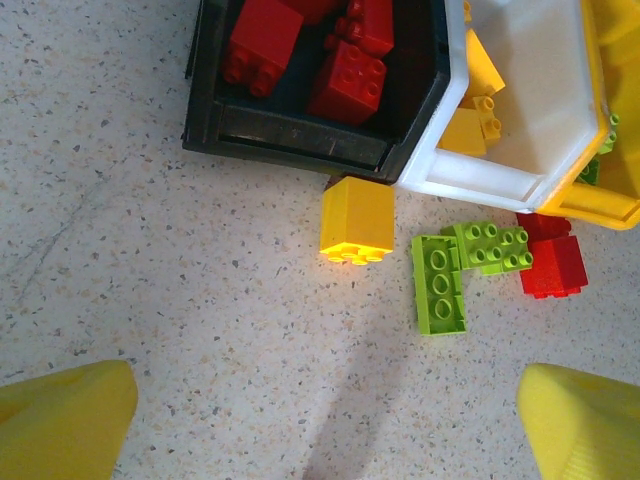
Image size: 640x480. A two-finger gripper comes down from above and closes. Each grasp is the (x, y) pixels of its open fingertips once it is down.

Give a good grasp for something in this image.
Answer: [[427, 228], [440, 343]]

